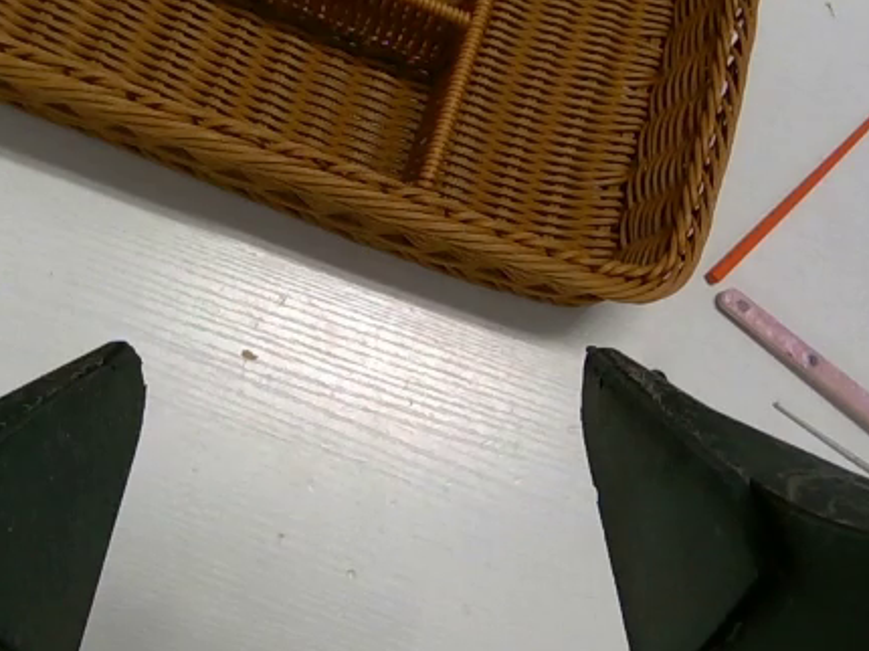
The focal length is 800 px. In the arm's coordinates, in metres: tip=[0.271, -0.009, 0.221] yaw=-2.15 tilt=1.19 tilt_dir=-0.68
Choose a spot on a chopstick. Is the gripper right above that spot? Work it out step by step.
Chopstick: pixel (821, 170)
Going straight down, the gripper lands at: (259, 449)
Error right in the picture ≈ 0.307 m
Error up in the picture ≈ 0.160 m
Picture right, in the arm's axes = (cos(yaw), sin(yaw)) = (cos(-2.15), sin(-2.15)) = (-0.547, -0.837)
Picture up, in the arm's axes = (-sin(yaw), cos(yaw)) = (0.837, -0.547)
Move = error right × picture right + error up × picture up = 0.307 × (-0.547, -0.837) + 0.160 × (0.837, -0.547) = (-0.034, -0.344) m
Target = tip + move = (0.271, -0.009) + (-0.034, -0.344) = (0.237, -0.353) m
Distance to move = √((-0.034)² + (-0.344)²) = 0.346 m
Lined up (within 0.02 m)? 0.346 ≥ 0.02, so no
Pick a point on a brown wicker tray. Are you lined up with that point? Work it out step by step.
Brown wicker tray: pixel (439, 19)
Going straight down, the gripper lands at: (259, 449)
Error right in the picture ≈ 0.066 m
Error up in the picture ≈ 0.186 m
Picture right, in the arm's axes = (cos(yaw), sin(yaw)) = (cos(-2.15), sin(-2.15)) = (-0.547, -0.837)
Picture up, in the arm's axes = (-sin(yaw), cos(yaw)) = (0.837, -0.547)
Move = error right × picture right + error up × picture up = 0.066 × (-0.547, -0.837) + 0.186 × (0.837, -0.547) = (0.120, -0.157) m
Target = tip + move = (0.271, -0.009) + (0.120, -0.157) = (0.391, -0.166) m
Distance to move = √(0.120² + (-0.157)²) = 0.198 m
Lined up (within 0.02 m)? 0.198 ≥ 0.02, so no
